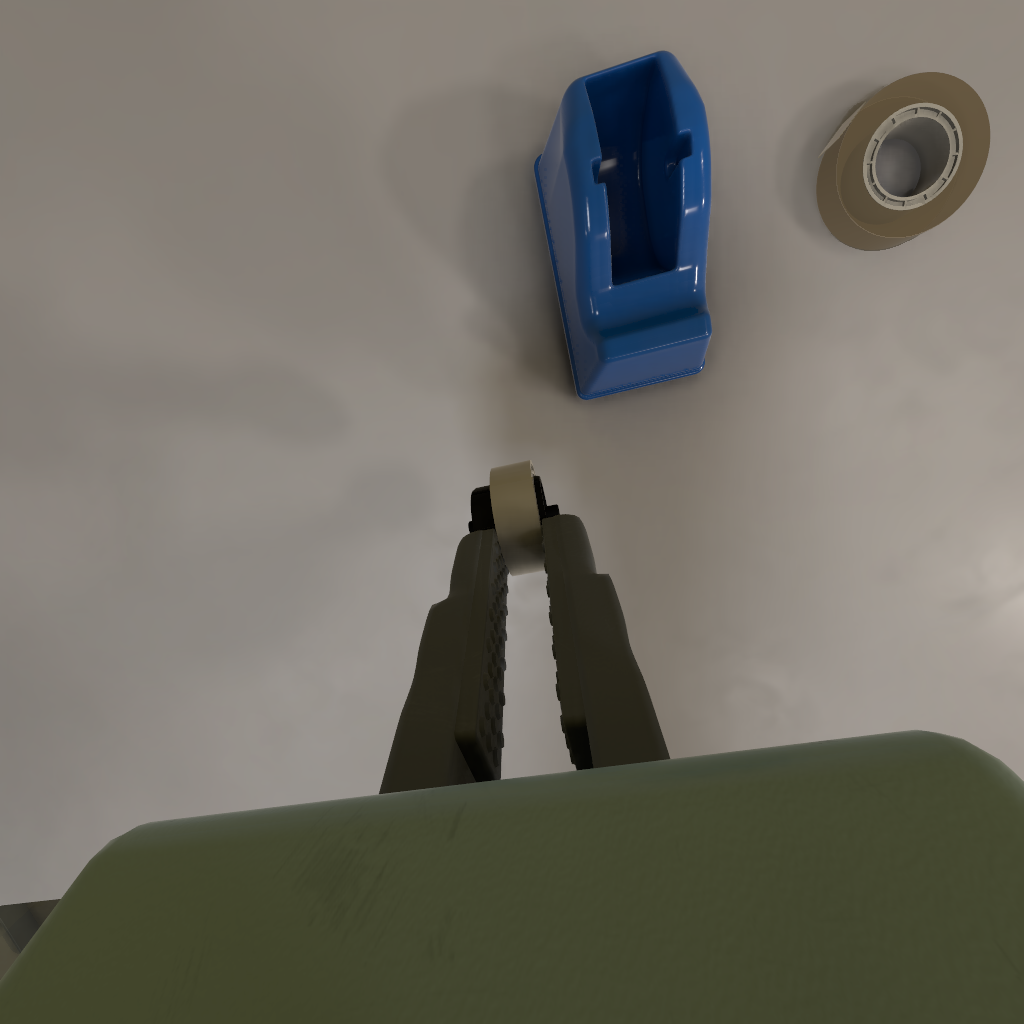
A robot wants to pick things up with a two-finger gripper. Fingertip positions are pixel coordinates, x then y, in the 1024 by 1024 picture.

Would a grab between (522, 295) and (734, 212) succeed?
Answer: Yes

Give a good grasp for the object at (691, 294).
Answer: [[536, 282], [719, 228]]

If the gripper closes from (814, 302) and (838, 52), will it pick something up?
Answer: No

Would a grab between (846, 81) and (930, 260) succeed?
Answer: Yes

